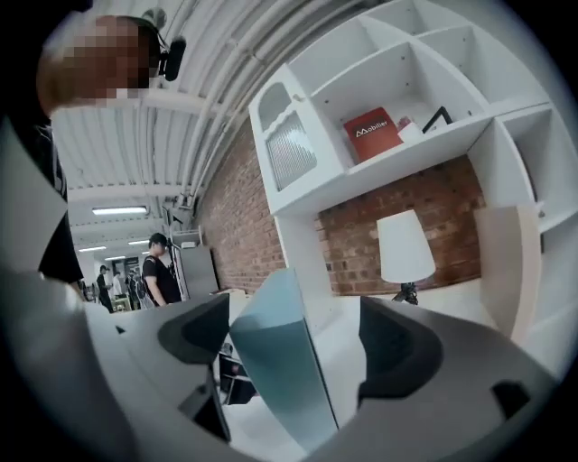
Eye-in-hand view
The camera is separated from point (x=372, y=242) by 0.56 m.
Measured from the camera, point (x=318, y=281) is 0.58 m away.
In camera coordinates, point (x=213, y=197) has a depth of 1.97 m.
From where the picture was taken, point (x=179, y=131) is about 1.27 m away.
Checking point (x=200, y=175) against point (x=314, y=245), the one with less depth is point (x=314, y=245).
